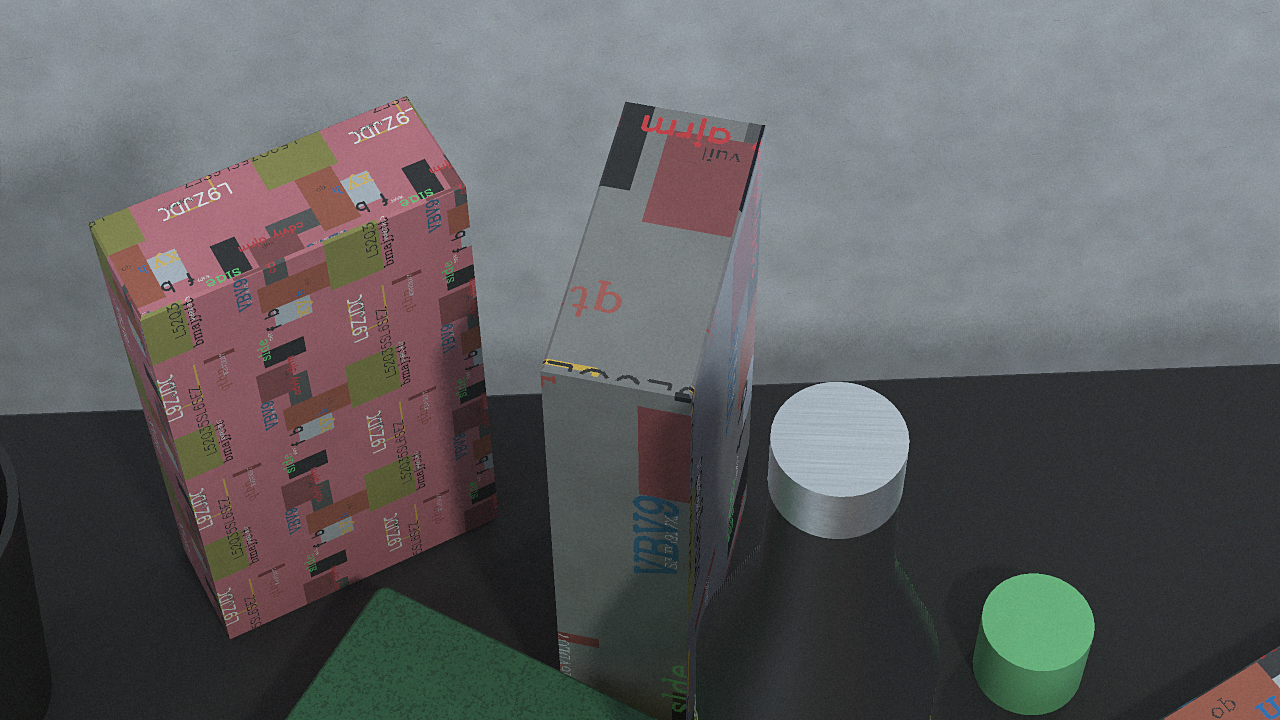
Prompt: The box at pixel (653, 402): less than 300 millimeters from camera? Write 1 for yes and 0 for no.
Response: 0

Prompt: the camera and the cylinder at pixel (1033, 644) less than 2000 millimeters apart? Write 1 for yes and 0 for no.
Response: 1

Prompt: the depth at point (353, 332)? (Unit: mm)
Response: 689 millimeters, roughly.

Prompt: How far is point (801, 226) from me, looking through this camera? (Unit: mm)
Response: About 1273 millimeters from the camera.

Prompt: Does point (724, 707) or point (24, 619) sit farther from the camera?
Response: That would be point (24, 619).

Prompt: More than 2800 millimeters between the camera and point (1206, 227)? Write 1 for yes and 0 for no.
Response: 0

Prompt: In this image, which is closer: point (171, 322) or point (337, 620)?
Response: Point (171, 322), I think.

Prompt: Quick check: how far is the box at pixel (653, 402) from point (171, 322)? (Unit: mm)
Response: 132 millimeters

